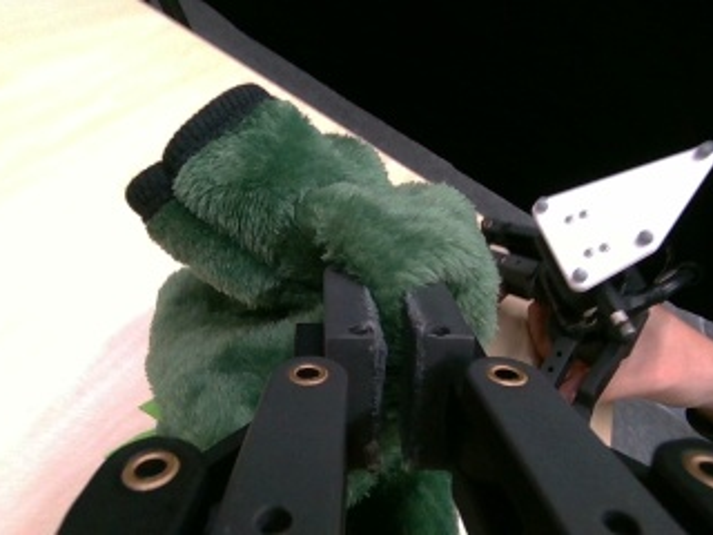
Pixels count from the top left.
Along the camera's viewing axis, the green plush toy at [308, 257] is 11.7 centimetres out.
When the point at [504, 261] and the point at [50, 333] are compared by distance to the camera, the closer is the point at [50, 333].
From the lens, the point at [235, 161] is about 11.5 centimetres away.
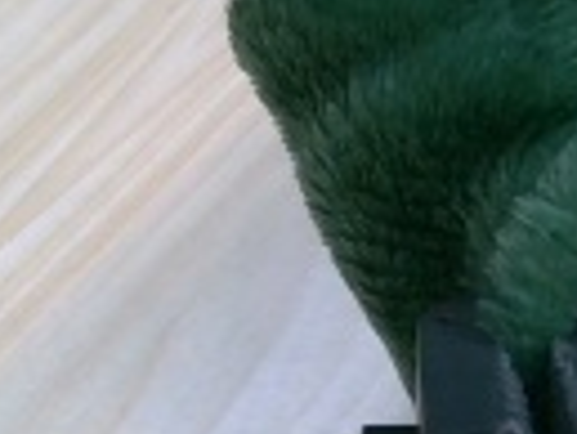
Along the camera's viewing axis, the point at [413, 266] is 10.7 centimetres out.
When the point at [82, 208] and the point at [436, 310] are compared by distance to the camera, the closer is the point at [436, 310].
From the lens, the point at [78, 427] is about 20.2 centimetres away.
